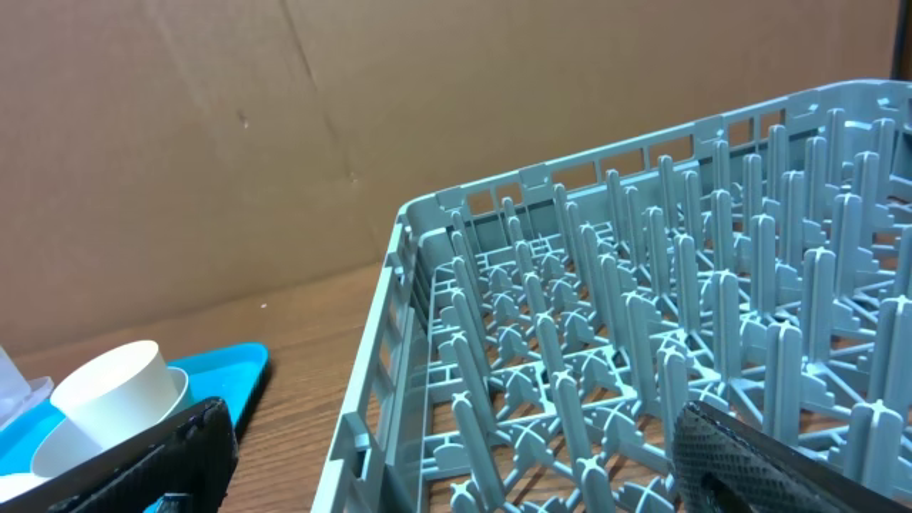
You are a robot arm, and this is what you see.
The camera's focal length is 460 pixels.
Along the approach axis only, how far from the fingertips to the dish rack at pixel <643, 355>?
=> About 165 mm along the axis.
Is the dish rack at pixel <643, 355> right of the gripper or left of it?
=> Right, as far as I can tell.
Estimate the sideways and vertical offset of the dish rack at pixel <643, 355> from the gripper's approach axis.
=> The gripper should go 119 mm to the right and 106 mm down.
